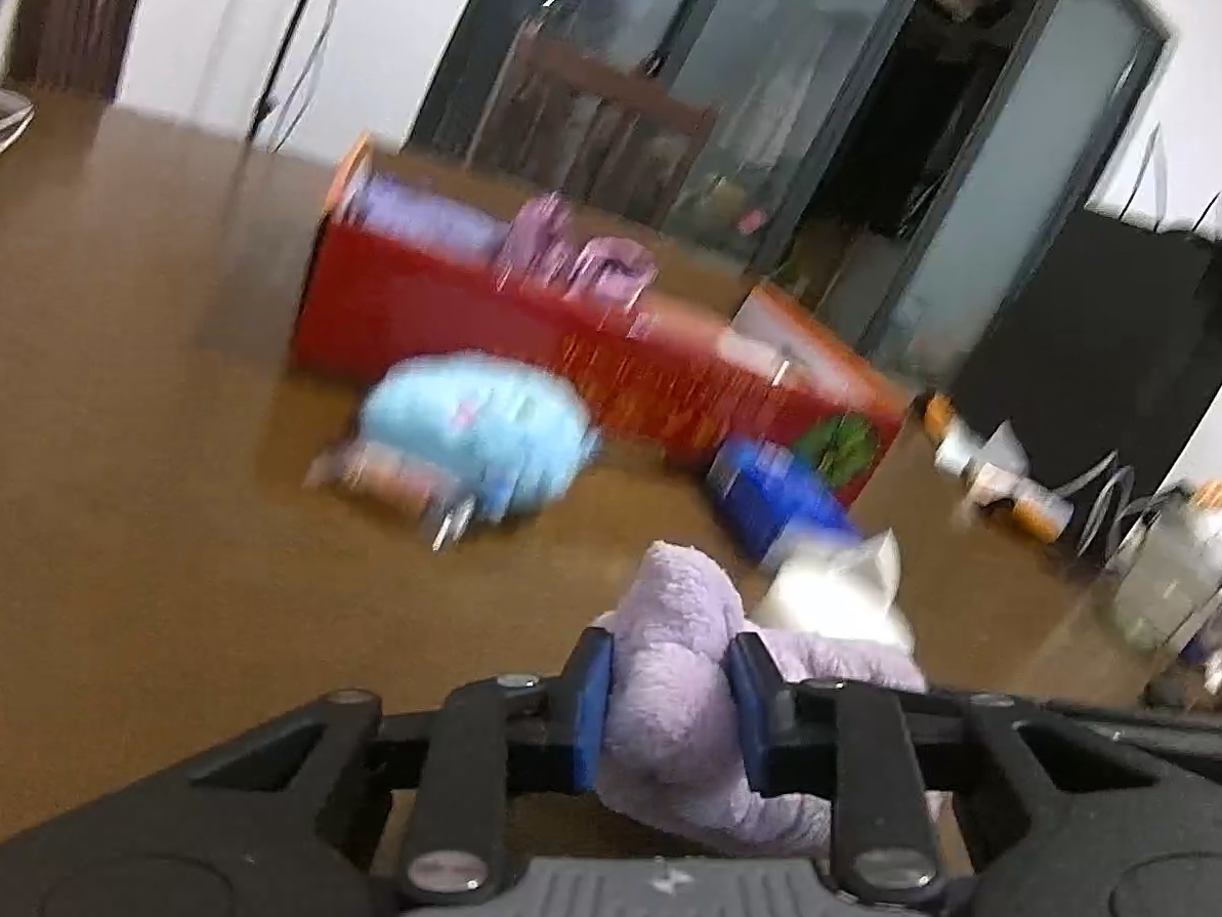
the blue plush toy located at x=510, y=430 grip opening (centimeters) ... 8.1
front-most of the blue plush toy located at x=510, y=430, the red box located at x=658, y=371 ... blue plush toy
